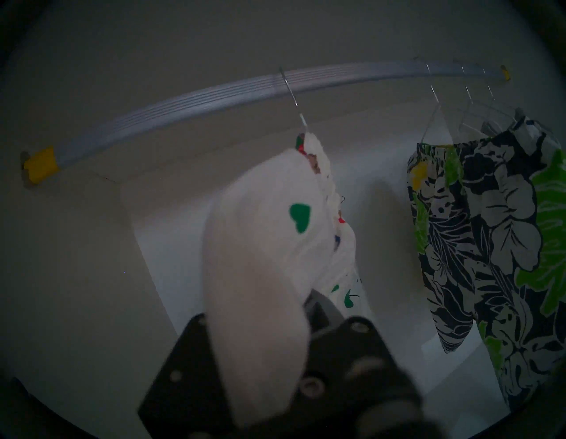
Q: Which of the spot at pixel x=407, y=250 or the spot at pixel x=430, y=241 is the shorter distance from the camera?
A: the spot at pixel x=430, y=241
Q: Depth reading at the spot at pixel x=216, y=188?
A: around 46.2 centimetres
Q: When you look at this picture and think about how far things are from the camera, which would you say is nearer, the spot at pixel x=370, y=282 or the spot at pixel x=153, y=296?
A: the spot at pixel x=153, y=296
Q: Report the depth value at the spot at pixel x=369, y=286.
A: around 54.6 centimetres
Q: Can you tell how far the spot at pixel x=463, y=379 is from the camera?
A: around 59.9 centimetres
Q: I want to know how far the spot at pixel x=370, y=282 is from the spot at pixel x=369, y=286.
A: around 1.3 centimetres
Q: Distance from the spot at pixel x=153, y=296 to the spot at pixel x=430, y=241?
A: around 56.6 centimetres
